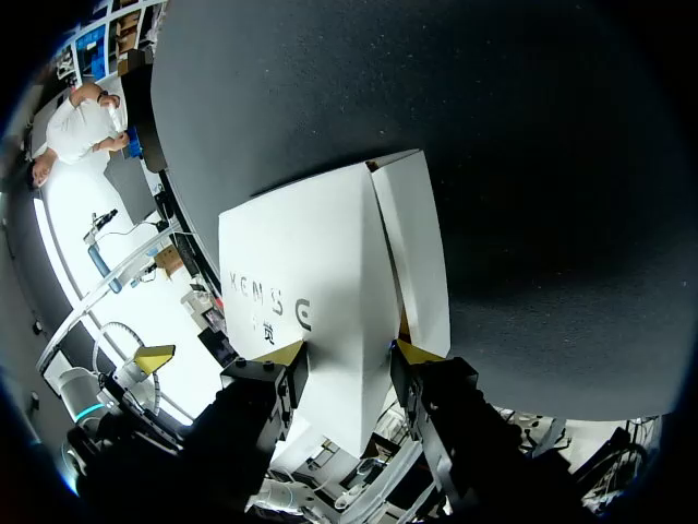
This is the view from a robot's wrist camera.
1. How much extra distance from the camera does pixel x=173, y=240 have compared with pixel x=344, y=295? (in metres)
around 0.951 metres
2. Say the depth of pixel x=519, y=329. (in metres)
around 0.106 metres
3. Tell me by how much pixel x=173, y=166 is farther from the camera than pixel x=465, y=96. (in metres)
around 0.362 metres
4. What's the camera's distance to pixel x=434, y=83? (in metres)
around 0.071 metres
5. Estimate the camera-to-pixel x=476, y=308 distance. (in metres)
around 0.121 metres
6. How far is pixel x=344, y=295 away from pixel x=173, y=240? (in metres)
around 1.414 metres
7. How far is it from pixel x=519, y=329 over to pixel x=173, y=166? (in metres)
around 0.714 metres
